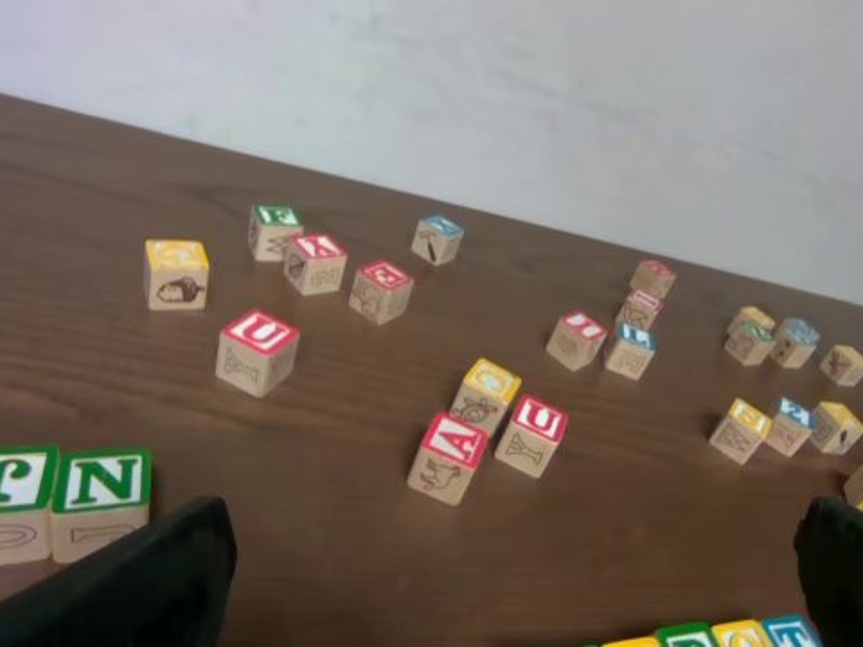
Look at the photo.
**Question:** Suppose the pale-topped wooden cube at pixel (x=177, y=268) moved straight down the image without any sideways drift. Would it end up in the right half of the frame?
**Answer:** No

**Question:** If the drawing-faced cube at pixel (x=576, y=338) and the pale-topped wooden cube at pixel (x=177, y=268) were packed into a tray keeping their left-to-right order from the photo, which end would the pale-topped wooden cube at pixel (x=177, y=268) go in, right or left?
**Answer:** Left

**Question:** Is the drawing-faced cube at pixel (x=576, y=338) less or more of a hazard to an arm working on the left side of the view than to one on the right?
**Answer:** Less

